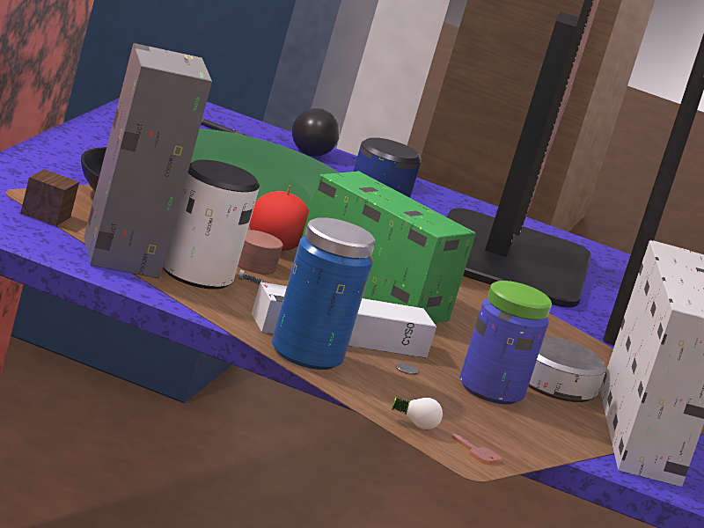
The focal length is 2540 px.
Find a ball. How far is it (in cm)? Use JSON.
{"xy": [316, 132], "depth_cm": 297.1}
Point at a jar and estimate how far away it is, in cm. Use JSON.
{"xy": [506, 342], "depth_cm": 237.7}
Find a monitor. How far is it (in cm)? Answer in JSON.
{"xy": [533, 247], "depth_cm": 286.6}
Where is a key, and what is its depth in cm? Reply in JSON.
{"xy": [479, 452], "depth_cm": 226.6}
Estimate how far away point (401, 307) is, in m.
2.48
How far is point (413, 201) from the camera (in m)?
2.60
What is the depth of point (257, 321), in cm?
242.5
